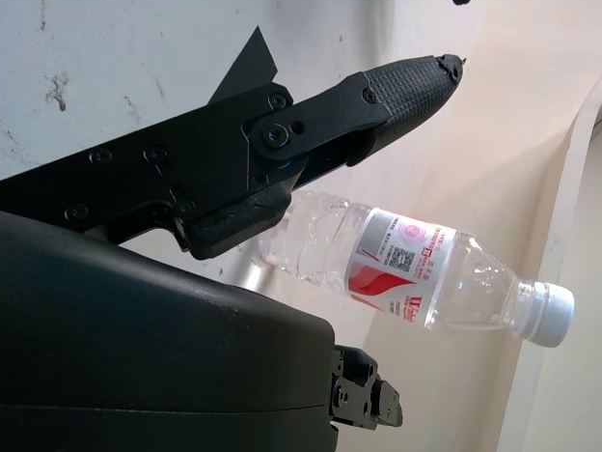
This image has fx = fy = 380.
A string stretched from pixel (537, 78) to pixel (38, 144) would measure 119 centimetres.
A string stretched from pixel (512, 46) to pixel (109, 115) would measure 117 centimetres.
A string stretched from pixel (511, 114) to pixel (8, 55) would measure 113 centimetres.
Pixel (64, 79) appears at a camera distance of 11 centimetres.
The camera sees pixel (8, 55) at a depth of 10 centimetres.
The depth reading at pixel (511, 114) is 100 centimetres.
